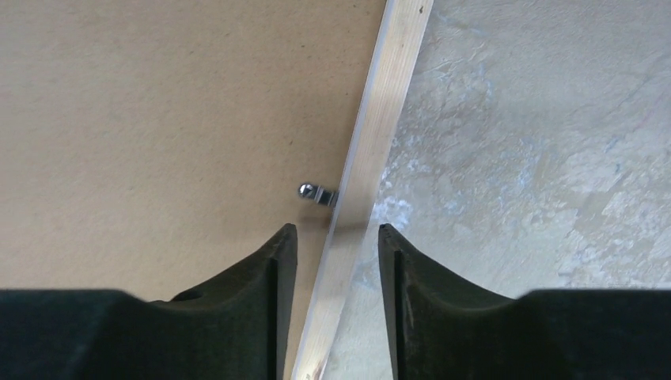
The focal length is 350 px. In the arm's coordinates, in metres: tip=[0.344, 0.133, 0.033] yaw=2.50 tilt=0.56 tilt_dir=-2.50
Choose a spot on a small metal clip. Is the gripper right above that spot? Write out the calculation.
Small metal clip: pixel (311, 191)
Going straight down, the gripper lands at: (333, 218)
Error right in the image ≈ -0.010 m
Error up in the image ≈ 0.011 m
Image right, in the arm's axes = (cos(yaw), sin(yaw)) = (cos(2.50), sin(2.50)) = (-0.801, 0.598)
Image up, in the arm's axes = (-sin(yaw), cos(yaw)) = (-0.598, -0.801)
Move = error right × image right + error up × image up = -0.010 × (-0.801, 0.598) + 0.011 × (-0.598, -0.801) = (0.001, -0.015) m
Target = tip + move = (0.344, 0.133) + (0.001, -0.015) = (0.345, 0.118) m
Length of the move = √(0.001² + (-0.015)²) = 0.015 m
Lined up (within 0.02 m)? 0.015 < 0.02, so yes
